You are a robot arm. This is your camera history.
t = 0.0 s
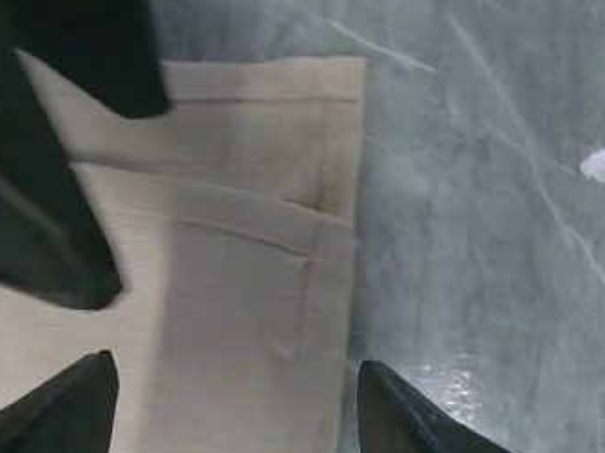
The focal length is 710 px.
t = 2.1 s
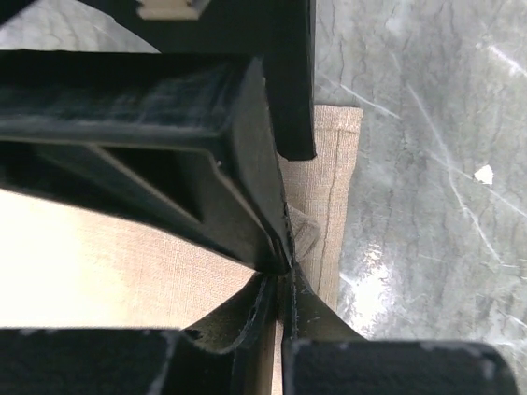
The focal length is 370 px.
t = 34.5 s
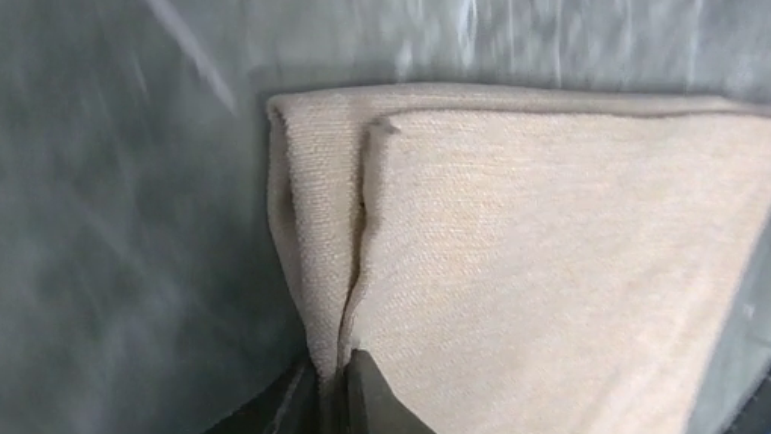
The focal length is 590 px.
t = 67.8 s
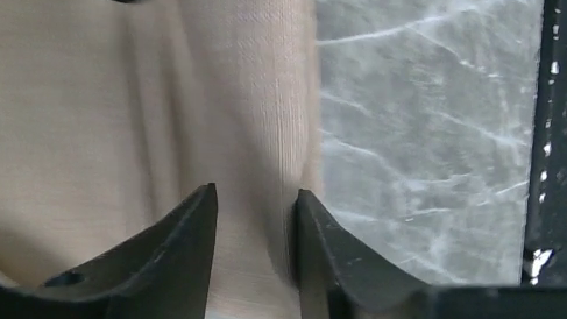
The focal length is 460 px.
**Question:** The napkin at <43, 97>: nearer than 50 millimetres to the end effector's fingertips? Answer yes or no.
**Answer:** no

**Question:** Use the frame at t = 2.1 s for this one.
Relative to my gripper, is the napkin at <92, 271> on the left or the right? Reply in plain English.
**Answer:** The side of the gripper that the napkin at <92, 271> is on is the left.

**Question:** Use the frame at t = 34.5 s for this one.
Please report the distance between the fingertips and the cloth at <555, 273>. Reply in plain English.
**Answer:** Distance from the fingertips to the cloth at <555, 273>: 84 millimetres.

